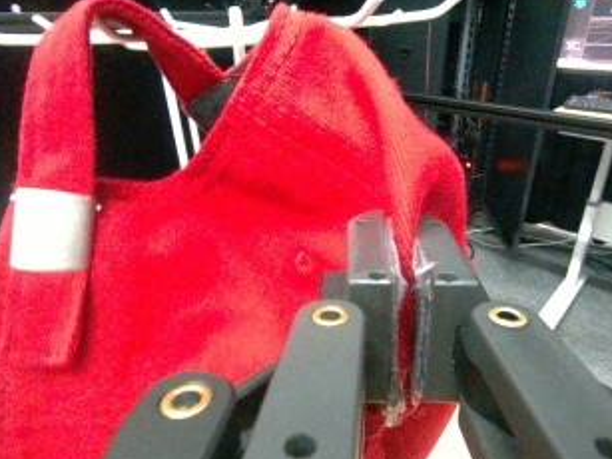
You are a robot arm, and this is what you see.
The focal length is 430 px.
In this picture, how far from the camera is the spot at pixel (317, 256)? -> Roughly 0.138 metres.
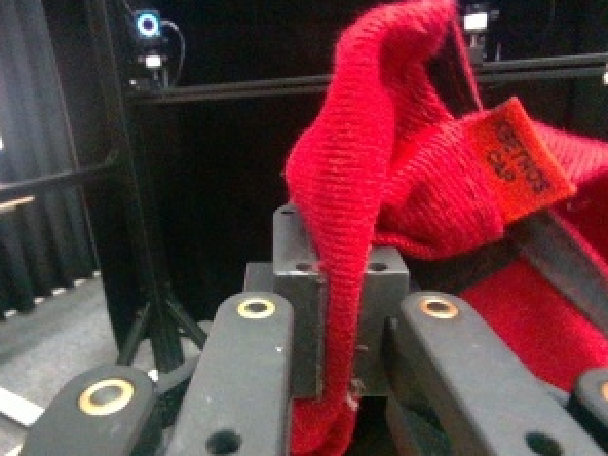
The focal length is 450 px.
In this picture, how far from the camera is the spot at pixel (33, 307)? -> Roughly 2.130 metres.
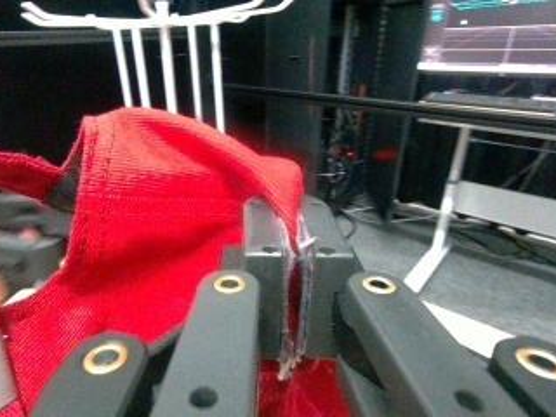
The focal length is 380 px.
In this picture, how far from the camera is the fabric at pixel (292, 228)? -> Roughly 0.093 metres.
